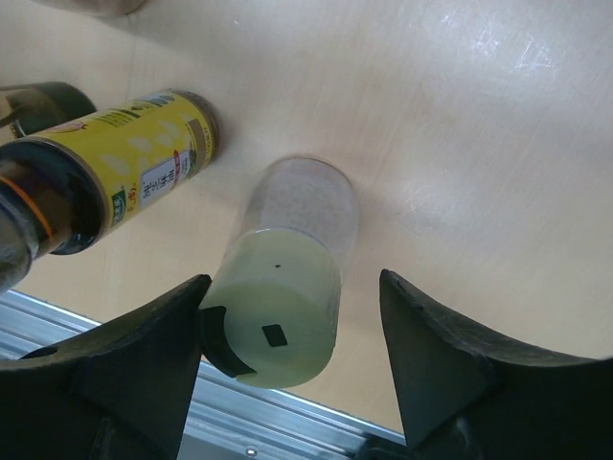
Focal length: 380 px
<question>depth of the surface at x=241, y=128
In inches, please.</question>
<answer>7.8 inches or so.</answer>
<question>Along the viewing direction, how far away is the surface at x=465, y=203 (inches)?</question>
<answer>8.0 inches.</answer>
<question>Could you estimate how far the surface at x=288, y=408 is from the camera (inches)?</question>
<answer>That's 11.7 inches.</answer>
<question>How far from the camera would you say the surface at x=400, y=15 is (inches)?</question>
<answer>It's about 6.6 inches away.</answer>
<question>How far away does the surface at x=236, y=133 sit from the point where this was shot (inches)?</question>
<answer>Somewhere near 7.9 inches.</answer>
<question>Guess how far the surface at x=587, y=280 is from the lens. In inches, please.</question>
<answer>The surface at x=587, y=280 sits about 8.4 inches away.</answer>
<question>Checking: how far is the surface at x=296, y=418 from my camera right now (inches)?</question>
<answer>11.8 inches from the camera.</answer>
<question>I want to know how far the surface at x=587, y=280 is from the surface at x=296, y=418. In inches, please.</question>
<answer>About 8.9 inches apart.</answer>
